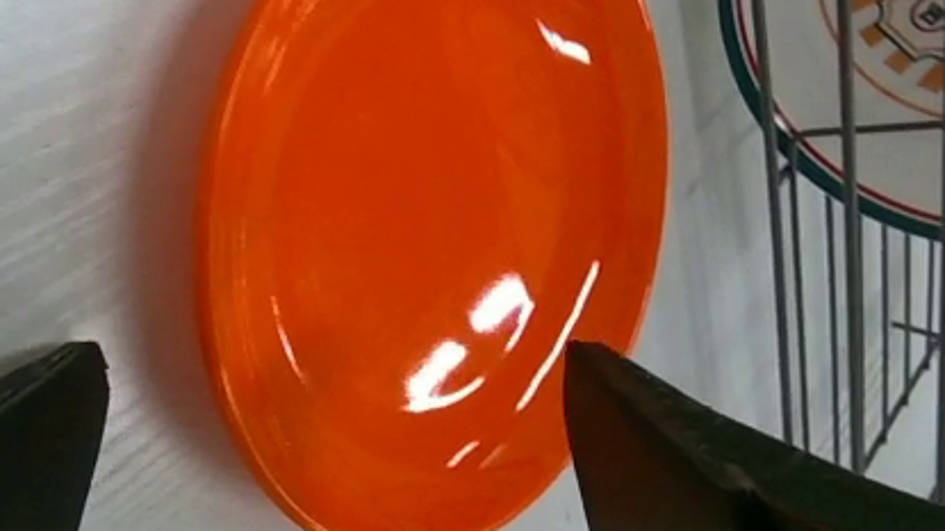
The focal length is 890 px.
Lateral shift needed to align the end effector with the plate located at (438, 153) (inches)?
0.9 inches right, more or less.
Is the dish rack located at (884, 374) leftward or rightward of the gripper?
Right for the dish rack located at (884, 374).
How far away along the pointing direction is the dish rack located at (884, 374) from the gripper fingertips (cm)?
16.7 centimeters forward.
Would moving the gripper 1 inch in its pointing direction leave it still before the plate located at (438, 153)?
yep
